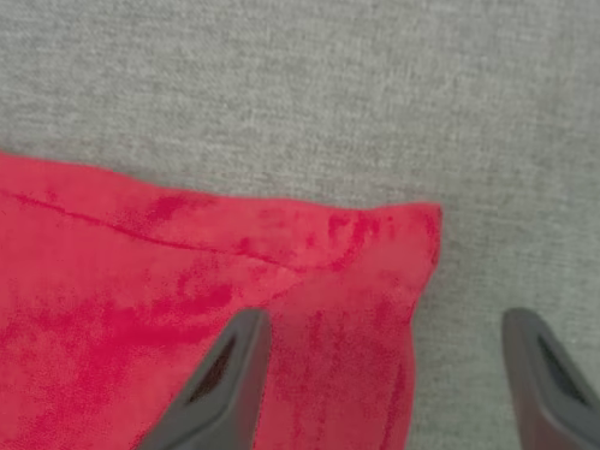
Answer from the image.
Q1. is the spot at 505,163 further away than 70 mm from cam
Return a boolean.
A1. true

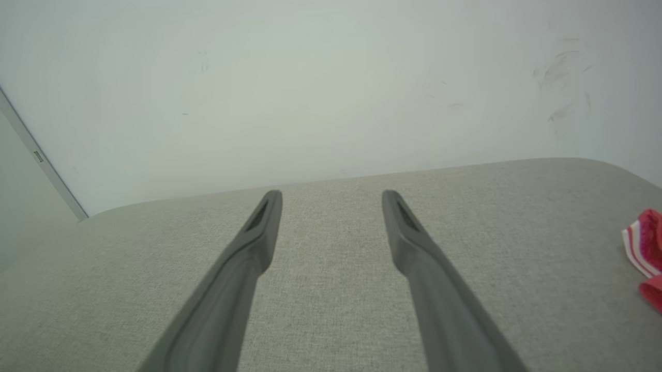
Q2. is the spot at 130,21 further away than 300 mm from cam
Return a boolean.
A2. true

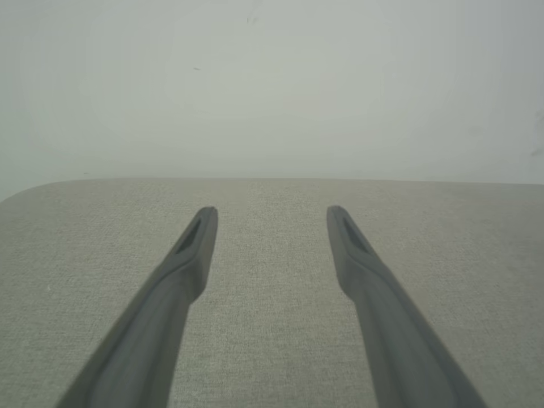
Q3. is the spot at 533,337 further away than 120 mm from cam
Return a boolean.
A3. true

